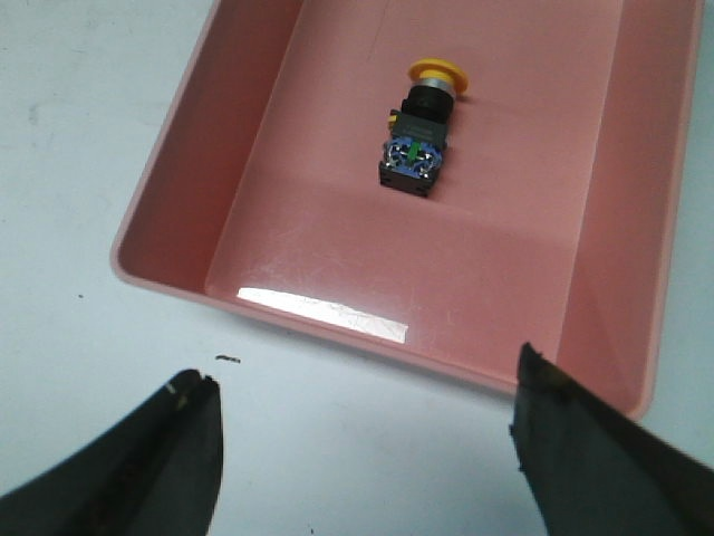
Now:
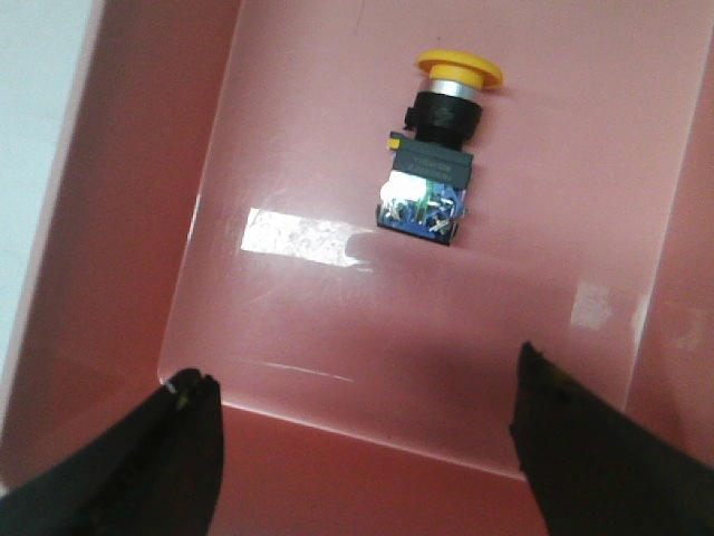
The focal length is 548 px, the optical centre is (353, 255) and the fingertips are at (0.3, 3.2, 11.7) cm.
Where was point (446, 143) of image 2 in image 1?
[430, 118]
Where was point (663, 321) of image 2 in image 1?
[588, 261]
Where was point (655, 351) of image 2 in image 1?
[584, 282]
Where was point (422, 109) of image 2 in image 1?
[413, 98]
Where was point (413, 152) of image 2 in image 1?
[406, 122]
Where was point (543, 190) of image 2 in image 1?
[498, 165]
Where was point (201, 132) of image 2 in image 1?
[256, 114]
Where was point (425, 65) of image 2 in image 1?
[416, 72]
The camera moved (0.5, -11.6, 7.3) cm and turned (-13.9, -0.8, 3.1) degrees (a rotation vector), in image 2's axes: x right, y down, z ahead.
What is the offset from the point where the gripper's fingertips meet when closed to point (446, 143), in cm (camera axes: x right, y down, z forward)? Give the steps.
Match in image 1: (430, 118)
Lens distortion: small
With the camera's turn undone = (430, 118) rotated by (13.9, 0.8, -3.1) degrees = (434, -41)
Parallax in y = -41 - 143 = -184 px
Pixels from centre = -41 - 255 = -296 px
Depth = (focal length * move down - pixels from centre * move ahead) / parallax = (548 * (-11.6) - (-296) * 7.3) / (-184) = (-6356.8 - (-2160.8)) / (-184) = -4196 / (-184) = 22.8 cm
Right of the camera = (x - centre x) * depth / focal length = (446 - 353) * 22.8 / 548 = 3.9 cm
Down from the camera = (y - centre y) * depth / focal length = (143 - 255) * 22.8 / 548 = -4.7 cm
Offset = (right, down, depth) - fingertips = (3.9, -4.7, 22.8) - (0.3, 3.2, 11.7) = (3.6, -7.9, 11.1) cm
If I closed now, would that point be between the fingertips? no
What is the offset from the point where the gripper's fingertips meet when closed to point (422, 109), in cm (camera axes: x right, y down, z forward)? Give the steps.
Match in image 1: (413, 98)
Lens distortion: small
With the camera's turn undone = (413, 98) rotated by (13.9, 0.8, -3.1) degrees = (414, -64)
Parallax in y = -64 - 109 = -173 px
Pixels from centre = -64 - 255 = -319 px
Depth = (focal length * move down - pixels from centre * move ahead) / parallax = (548 * (-11.6) - (-319) * 7.3) / (-173) = (-6356.8 - (-2328.7)) / (-173) = -4028.1 / (-173) = 23.3 cm
Right of the camera = (x - centre x) * depth / focal length = (422 - 353) * 23.3 / 548 = 2.9 cm
Down from the camera = (y - centre y) * depth / focal length = (109 - 255) * 23.3 / 548 = -6.2 cm
Offset = (right, down, depth) - fingertips = (2.9, -6.2, 23.3) - (0.3, 3.2, 11.7) = (2.6, -9.4, 11.6) cm
If I closed now, would that point be between the fingertips? no
